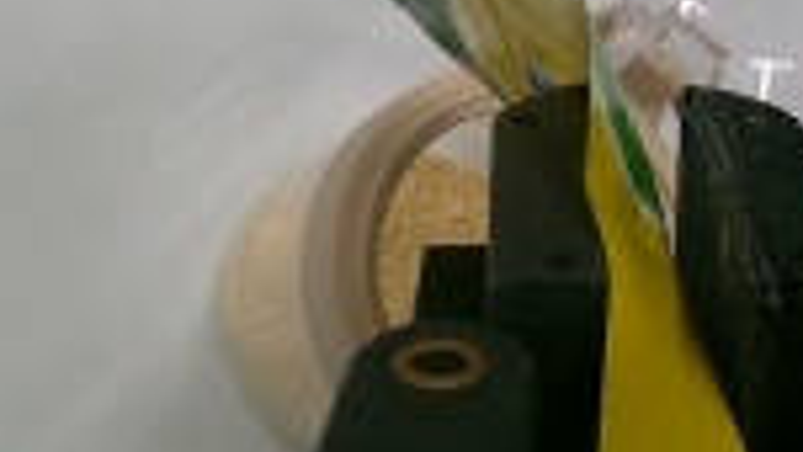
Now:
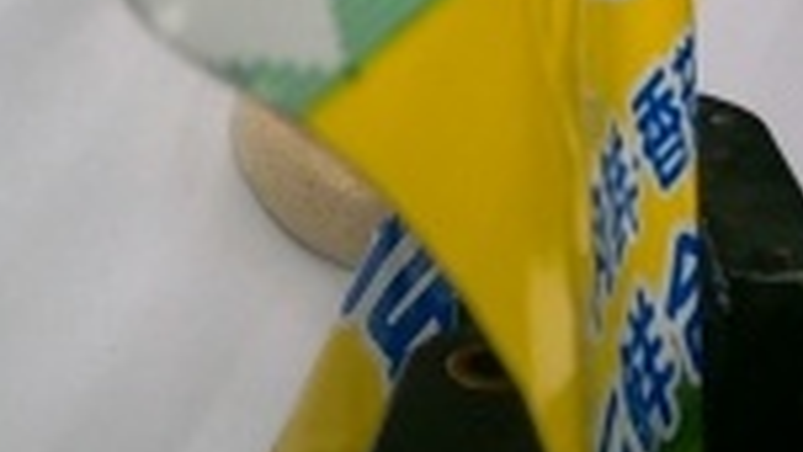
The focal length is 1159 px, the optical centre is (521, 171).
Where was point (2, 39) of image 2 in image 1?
out of view
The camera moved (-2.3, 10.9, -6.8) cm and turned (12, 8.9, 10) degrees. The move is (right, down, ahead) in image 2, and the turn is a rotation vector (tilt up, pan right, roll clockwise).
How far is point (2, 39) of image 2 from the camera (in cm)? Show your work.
Same point in image 1: out of view, so can't triangulate
Depth: about 29.7 cm
